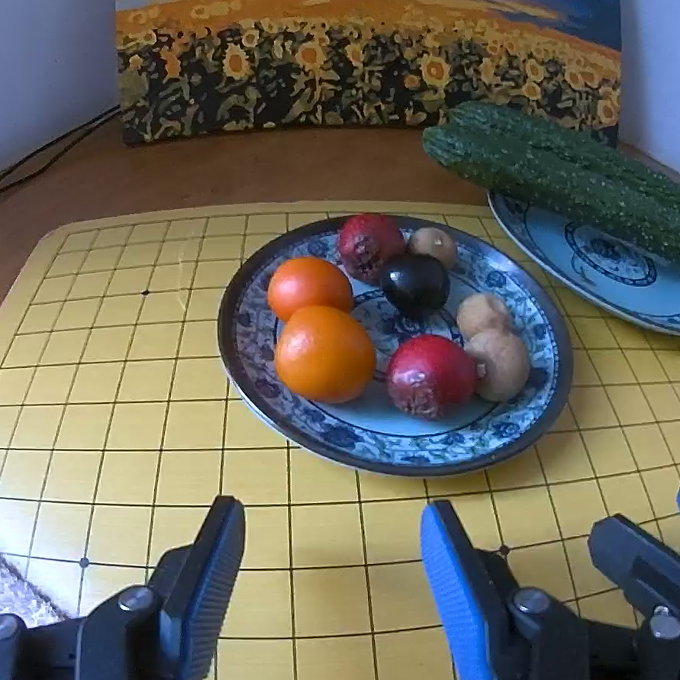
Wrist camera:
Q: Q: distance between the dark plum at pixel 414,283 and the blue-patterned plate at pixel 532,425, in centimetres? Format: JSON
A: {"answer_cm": 7.5}
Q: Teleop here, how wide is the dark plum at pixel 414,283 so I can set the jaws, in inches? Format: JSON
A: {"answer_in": 1.2}
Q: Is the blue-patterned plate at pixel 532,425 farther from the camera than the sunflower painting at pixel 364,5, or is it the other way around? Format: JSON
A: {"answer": "sunflower painting"}
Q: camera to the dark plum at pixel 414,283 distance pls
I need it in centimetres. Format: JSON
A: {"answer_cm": 18.7}
